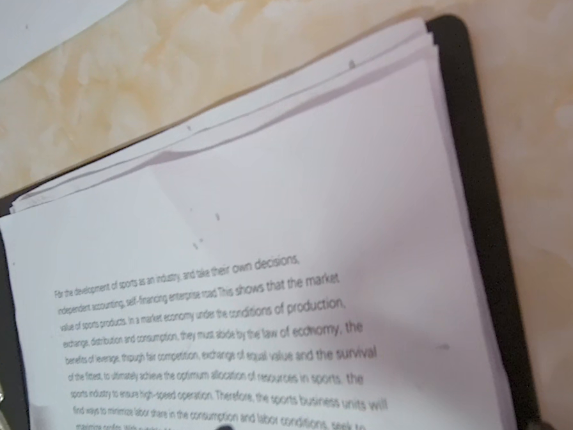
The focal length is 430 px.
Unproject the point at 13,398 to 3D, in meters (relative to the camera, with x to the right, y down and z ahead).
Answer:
(-0.121, 0.079, 0.234)

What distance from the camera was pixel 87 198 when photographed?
0.614 feet

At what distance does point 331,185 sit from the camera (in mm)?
117

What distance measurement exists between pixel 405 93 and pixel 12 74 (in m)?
0.201

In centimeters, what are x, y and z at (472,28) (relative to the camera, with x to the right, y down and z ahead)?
(4.5, -4.2, 9.6)

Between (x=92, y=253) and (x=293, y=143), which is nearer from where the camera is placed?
(x=293, y=143)

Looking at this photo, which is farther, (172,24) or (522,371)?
(172,24)

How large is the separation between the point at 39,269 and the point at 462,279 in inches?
7.21

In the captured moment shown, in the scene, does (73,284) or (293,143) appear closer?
(293,143)

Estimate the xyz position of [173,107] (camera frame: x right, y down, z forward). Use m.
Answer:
(-0.037, -0.036, 0.163)

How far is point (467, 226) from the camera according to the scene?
3.76 inches

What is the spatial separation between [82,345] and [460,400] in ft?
0.507

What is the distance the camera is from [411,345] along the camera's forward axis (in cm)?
10.5

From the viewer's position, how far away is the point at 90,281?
190mm

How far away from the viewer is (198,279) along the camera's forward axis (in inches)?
5.98

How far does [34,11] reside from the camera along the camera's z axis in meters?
0.213

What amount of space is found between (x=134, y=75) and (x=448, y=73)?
0.403 feet

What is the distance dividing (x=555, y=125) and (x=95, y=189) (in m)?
0.163

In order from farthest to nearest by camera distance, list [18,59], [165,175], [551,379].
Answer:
[18,59] > [165,175] > [551,379]

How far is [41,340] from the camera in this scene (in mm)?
212

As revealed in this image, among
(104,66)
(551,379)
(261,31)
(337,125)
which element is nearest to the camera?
(551,379)

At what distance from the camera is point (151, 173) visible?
16.3cm
